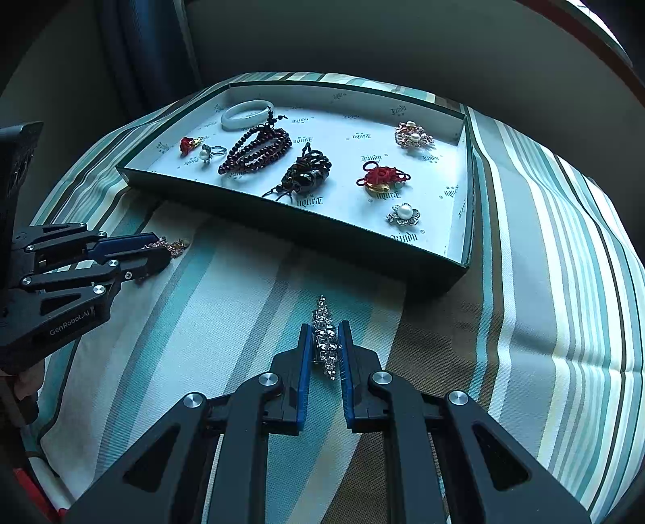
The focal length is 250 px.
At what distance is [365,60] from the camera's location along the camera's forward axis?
0.51 m

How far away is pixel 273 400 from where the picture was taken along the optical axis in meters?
0.07

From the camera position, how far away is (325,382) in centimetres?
11.7

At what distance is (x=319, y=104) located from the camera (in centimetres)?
26.1

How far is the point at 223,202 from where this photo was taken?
0.15m

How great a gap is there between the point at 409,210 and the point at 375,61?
2.120 ft

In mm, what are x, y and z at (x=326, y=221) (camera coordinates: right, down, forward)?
(0, -25, 125)

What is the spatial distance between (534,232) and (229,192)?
249 mm

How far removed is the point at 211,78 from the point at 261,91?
744mm

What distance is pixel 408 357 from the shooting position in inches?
4.76

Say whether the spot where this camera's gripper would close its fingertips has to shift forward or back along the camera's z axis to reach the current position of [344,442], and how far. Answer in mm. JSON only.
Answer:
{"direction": "back", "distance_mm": 28}

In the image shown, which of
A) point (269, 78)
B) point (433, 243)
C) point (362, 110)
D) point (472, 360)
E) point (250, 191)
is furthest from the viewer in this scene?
point (269, 78)

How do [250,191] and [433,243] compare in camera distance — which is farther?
[250,191]

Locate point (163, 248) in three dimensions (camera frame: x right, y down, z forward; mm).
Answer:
(-113, -15, 144)

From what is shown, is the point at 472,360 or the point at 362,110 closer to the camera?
the point at 472,360

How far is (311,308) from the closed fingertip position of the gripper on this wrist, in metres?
0.02

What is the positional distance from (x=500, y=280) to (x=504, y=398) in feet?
0.26

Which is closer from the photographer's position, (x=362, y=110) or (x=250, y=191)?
(x=250, y=191)

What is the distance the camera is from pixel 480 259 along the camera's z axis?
0.15 meters

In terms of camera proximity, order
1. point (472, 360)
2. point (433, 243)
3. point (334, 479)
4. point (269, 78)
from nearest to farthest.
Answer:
point (334, 479) → point (472, 360) → point (433, 243) → point (269, 78)

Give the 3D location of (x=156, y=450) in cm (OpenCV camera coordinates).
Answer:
(-4.6, 4.9, 4.1)

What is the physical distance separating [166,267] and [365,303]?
0.14 metres

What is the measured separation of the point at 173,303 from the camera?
0.461 ft

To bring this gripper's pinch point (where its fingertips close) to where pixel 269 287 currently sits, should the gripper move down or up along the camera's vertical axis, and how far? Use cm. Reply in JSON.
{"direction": "up", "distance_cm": 2.6}

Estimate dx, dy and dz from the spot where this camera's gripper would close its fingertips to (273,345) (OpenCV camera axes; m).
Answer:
(-0.030, 0.004, -0.002)

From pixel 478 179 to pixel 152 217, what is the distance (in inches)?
12.17

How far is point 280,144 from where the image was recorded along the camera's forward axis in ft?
0.66
